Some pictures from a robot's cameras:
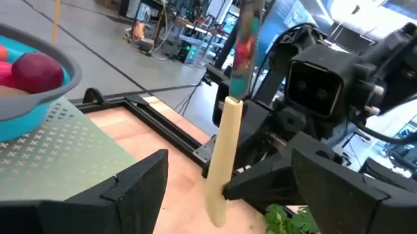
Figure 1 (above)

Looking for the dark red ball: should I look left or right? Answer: left
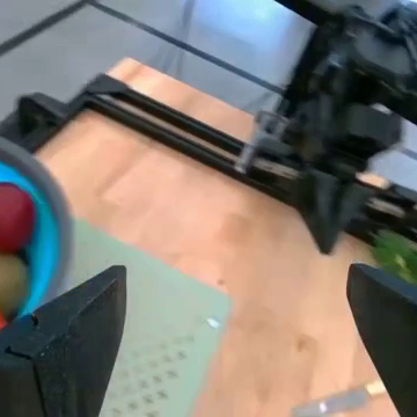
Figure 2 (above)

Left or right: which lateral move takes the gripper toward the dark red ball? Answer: left
